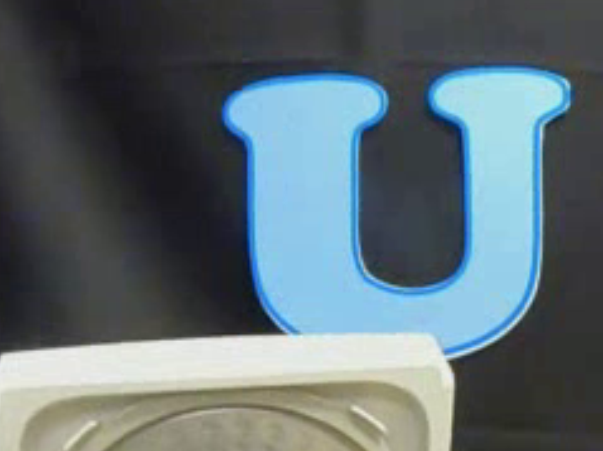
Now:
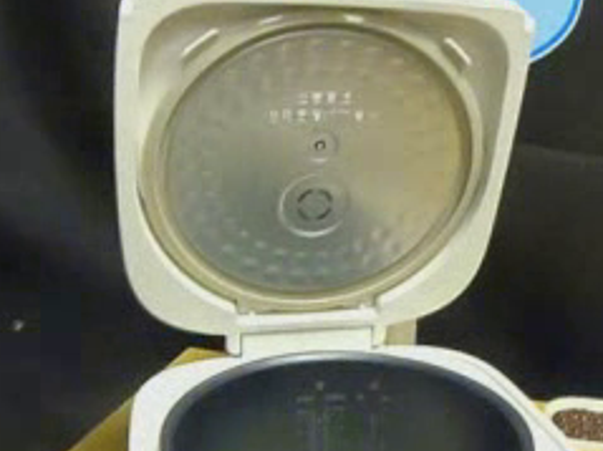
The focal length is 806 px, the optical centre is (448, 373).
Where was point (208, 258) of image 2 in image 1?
out of view
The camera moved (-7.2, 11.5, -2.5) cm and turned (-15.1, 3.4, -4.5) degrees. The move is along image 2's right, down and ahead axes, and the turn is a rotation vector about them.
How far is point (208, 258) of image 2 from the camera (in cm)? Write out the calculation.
Match in image 1: out of view, so can't triangulate
Depth by eye ≈ 48.0 cm
